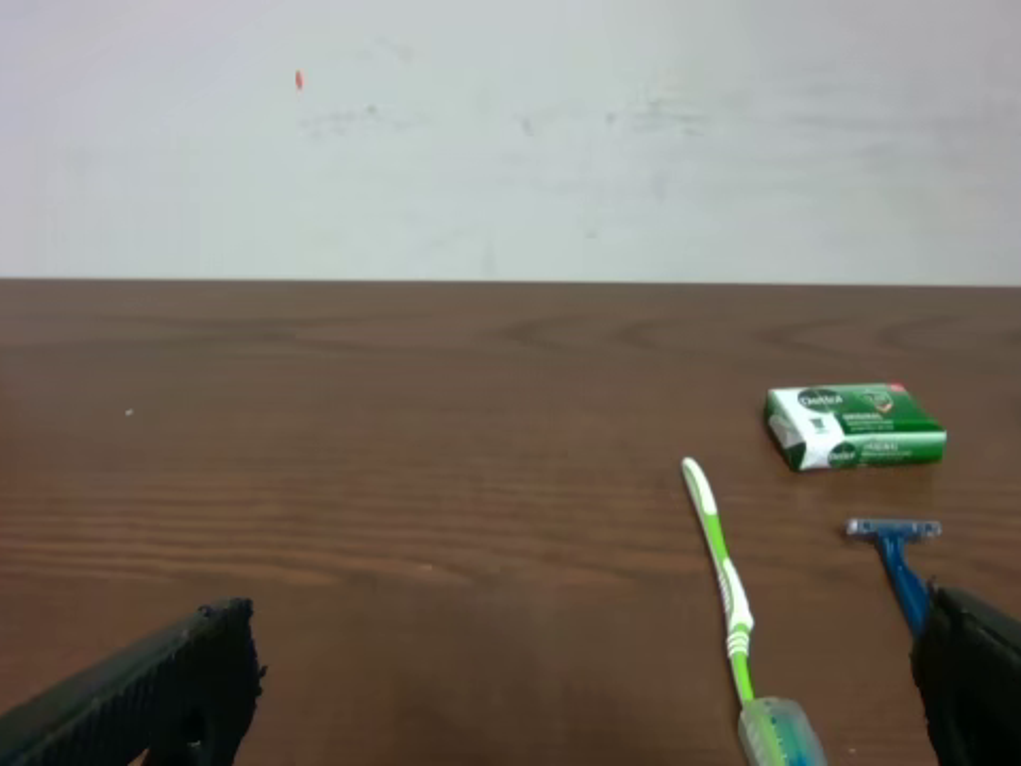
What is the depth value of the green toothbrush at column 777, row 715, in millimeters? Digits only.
252
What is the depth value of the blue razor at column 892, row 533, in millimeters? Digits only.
338
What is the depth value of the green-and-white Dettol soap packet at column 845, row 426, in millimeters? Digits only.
383
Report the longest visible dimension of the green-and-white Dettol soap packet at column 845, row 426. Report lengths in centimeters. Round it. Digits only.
9
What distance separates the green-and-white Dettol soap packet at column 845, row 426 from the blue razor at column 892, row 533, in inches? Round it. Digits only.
3
